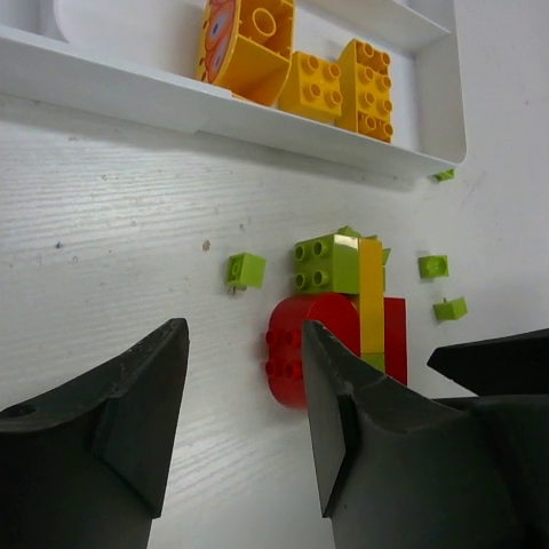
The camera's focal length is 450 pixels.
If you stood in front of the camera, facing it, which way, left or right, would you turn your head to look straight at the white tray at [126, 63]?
right

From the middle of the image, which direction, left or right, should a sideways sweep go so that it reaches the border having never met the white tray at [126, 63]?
right

